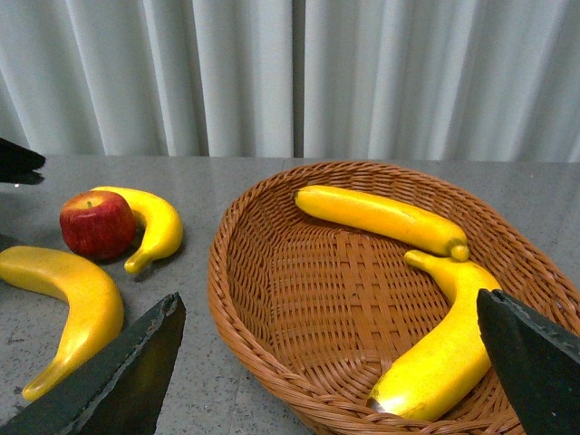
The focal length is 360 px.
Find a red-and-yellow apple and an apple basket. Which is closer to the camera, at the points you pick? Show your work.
Red-and-yellow apple: pixel (97, 219), depth ~ 34.7 cm
Apple basket: pixel (319, 303), depth ~ 31.0 cm
Comparison: 31.0 < 34.7
Closer: apple basket
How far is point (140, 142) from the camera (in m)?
0.667
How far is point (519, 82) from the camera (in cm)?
58.9
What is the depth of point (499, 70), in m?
0.594
